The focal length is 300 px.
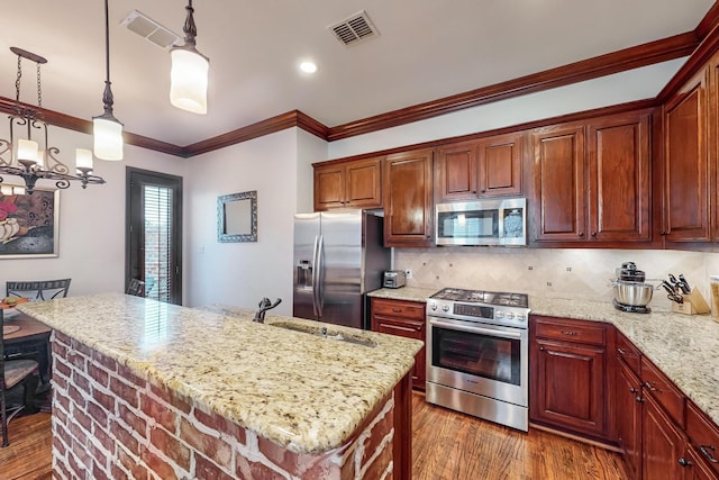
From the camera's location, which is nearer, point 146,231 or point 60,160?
point 60,160

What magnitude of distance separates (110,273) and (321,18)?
384 cm

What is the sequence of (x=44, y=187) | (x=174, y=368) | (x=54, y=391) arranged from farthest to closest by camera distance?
1. (x=44, y=187)
2. (x=54, y=391)
3. (x=174, y=368)

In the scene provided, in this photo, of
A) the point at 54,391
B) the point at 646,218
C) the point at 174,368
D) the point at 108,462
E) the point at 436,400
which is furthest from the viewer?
the point at 436,400

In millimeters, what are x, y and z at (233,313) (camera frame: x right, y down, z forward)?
(-805, 465, 1912)

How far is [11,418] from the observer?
2.44 meters

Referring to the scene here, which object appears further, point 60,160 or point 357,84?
point 60,160

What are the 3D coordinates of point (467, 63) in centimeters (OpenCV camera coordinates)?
(87, -142, 242)

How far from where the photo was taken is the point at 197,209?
4352 mm

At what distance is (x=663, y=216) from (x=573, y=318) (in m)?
0.92

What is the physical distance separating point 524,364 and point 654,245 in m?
1.24

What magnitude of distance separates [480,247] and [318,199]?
1900mm

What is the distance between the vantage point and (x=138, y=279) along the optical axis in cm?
400

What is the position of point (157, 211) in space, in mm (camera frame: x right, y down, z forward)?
(-2832, -394, 4219)

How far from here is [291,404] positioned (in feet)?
1.93

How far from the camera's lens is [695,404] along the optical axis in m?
1.06

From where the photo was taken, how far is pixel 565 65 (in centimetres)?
243

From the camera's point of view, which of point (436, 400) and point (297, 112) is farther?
point (297, 112)

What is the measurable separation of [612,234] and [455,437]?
1.92 metres

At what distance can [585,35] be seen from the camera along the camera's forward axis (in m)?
2.08

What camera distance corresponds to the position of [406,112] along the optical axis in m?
3.22

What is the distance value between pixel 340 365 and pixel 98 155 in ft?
6.41

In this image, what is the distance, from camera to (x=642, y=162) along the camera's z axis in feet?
7.06
